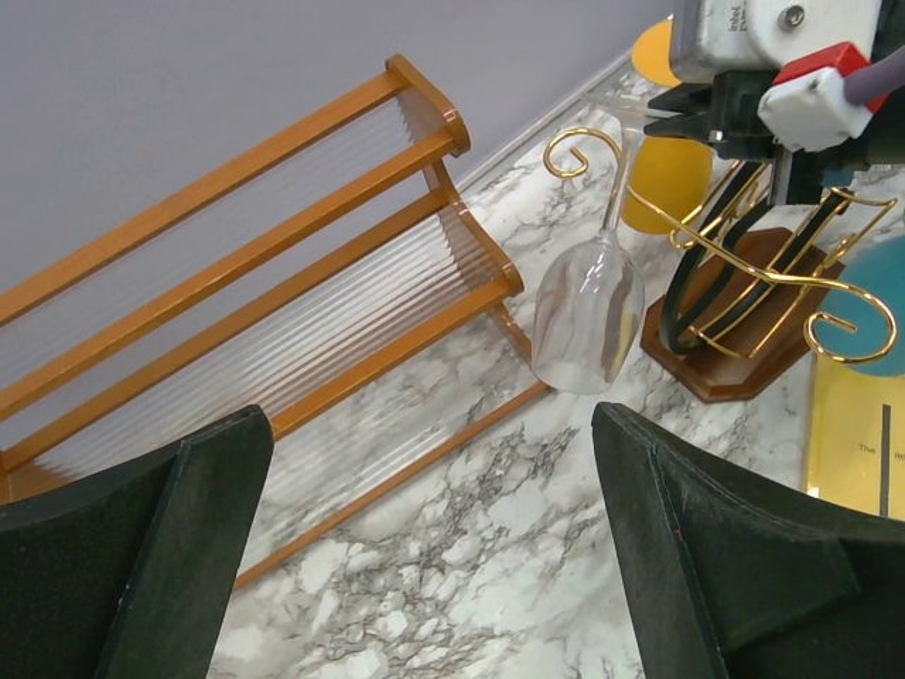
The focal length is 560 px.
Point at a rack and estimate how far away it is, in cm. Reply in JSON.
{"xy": [234, 310], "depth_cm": 53.3}
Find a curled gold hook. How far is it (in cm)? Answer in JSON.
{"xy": [563, 135], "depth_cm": 40.7}
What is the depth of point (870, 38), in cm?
14.1
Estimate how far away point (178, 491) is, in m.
0.098
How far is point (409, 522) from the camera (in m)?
0.558
